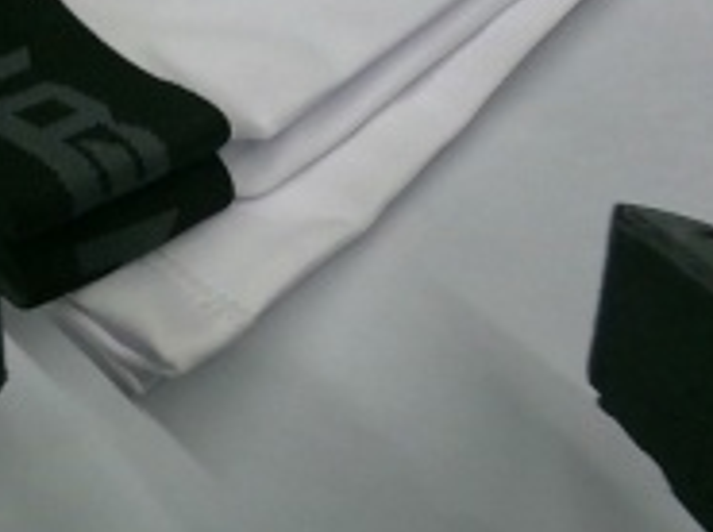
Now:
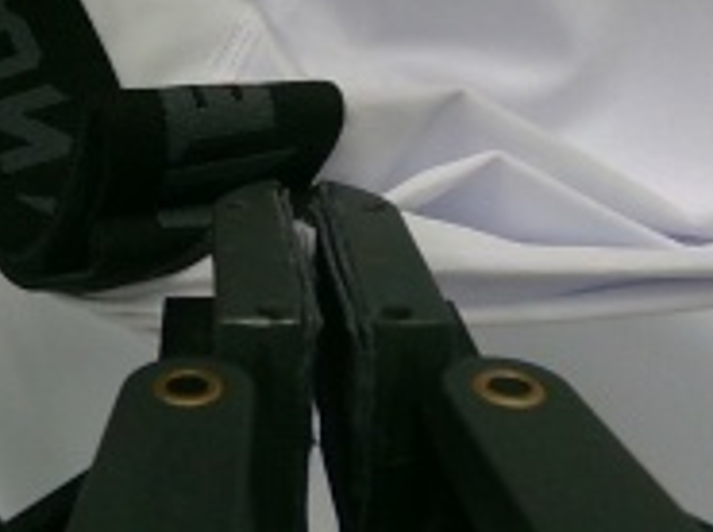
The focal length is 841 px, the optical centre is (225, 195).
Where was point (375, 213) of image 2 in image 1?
on the gripper
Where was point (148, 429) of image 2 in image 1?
on the gripper
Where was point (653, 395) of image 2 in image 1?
out of view
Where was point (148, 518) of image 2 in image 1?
on the gripper
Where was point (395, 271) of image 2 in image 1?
on the gripper
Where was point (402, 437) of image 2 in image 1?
on the gripper
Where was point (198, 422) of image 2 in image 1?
on the gripper
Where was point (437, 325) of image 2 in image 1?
on the gripper
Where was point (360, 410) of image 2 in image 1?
on the gripper
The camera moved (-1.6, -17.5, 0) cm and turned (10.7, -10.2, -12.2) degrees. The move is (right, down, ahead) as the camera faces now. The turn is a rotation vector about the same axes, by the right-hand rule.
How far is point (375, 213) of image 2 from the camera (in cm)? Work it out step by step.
Same point in image 1: it moves with the camera, so can't triangulate
Estimated depth ≈ 9.8 cm
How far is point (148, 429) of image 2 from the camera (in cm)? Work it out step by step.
Same point in image 1: it moves with the camera, so can't triangulate
Estimated depth ≈ 6.5 cm
